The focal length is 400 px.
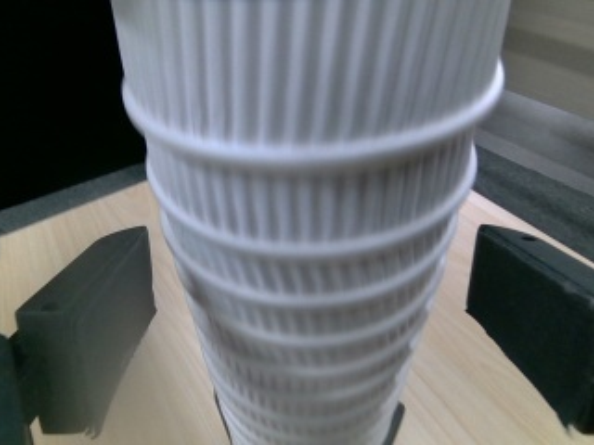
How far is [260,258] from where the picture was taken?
0.266 feet

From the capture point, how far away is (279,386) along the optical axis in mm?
113

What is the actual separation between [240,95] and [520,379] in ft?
1.175

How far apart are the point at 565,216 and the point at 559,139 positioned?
36.0 centimetres

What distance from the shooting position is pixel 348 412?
0.126 m

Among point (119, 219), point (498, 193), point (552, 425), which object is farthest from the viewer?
point (498, 193)

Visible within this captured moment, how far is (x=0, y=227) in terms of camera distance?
1.413 metres

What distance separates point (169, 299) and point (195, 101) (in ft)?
1.175

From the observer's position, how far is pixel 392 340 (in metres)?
0.108

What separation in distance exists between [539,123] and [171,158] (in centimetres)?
188.3

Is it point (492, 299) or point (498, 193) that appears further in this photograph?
point (498, 193)

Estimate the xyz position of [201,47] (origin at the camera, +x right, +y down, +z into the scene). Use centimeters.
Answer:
(-1.5, -2.7, 6.0)

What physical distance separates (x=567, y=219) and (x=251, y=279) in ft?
5.243

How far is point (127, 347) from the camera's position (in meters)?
0.072

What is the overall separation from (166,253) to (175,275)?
35 millimetres

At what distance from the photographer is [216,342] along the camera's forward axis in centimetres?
11.2

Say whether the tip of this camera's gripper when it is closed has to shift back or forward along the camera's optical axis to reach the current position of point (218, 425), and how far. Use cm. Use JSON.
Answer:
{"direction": "forward", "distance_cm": 19.1}

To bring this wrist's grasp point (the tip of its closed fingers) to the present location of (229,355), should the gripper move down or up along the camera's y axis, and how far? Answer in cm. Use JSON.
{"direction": "down", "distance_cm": 3.1}

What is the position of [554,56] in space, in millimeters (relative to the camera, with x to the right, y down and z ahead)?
(916, -594, 1485)

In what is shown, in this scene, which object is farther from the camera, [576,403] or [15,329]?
[15,329]

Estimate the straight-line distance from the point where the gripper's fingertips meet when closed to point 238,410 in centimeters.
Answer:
6.7

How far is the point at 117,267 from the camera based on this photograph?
0.223 feet

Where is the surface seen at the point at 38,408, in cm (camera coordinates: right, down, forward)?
(-3.9, 2.8, 5.8)

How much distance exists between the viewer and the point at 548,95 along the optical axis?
1558 millimetres

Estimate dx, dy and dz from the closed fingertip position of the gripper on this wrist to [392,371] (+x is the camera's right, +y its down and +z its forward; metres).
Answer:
(0.026, 0.038, 0.010)

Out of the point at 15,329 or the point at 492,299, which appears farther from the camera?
the point at 15,329

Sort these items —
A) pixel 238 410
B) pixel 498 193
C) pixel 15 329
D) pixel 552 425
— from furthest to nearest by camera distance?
pixel 498 193
pixel 15 329
pixel 552 425
pixel 238 410
